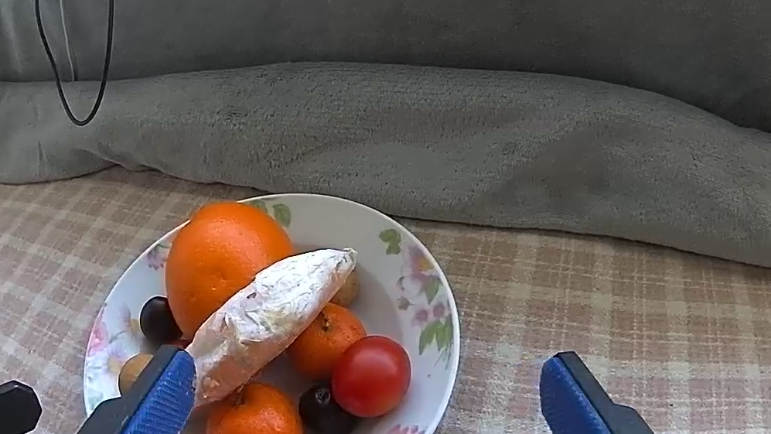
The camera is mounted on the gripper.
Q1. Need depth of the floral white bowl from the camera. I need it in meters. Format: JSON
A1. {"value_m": 0.225}

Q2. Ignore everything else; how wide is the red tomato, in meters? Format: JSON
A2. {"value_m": 0.030}

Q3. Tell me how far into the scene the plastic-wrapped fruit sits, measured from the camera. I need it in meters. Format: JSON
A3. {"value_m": 0.169}

